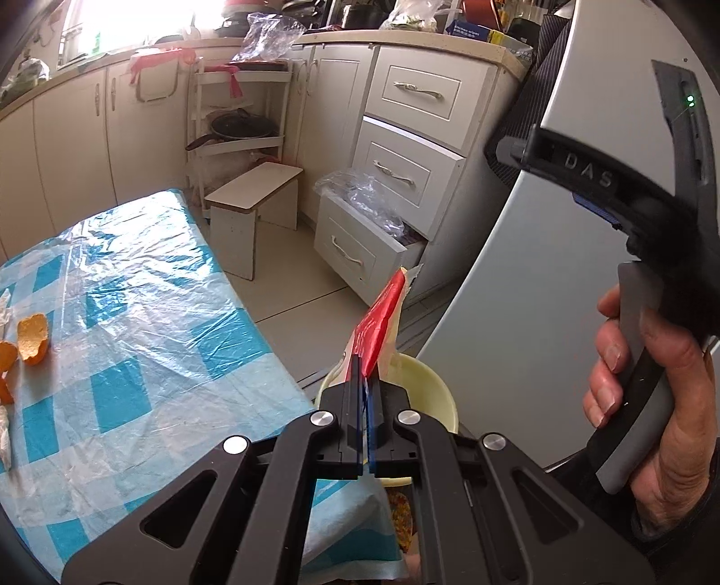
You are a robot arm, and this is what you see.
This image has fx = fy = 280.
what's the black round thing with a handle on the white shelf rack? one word Pan
Camera-to-pixel [214, 204] range? I need it in millimetres. Format: JSON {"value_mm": 682}
Judging from the image, how far is the checked tablecloth at [149, 315] from pixel [335, 118]? I need it in millimetres. Format: JSON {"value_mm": 781}
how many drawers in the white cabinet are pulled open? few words Just one
I'm checking: the checked tablecloth at [149, 315] further than 300 millimeters from the camera? Format: JSON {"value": false}
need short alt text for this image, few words Gripper holding a red wrapper over a bin
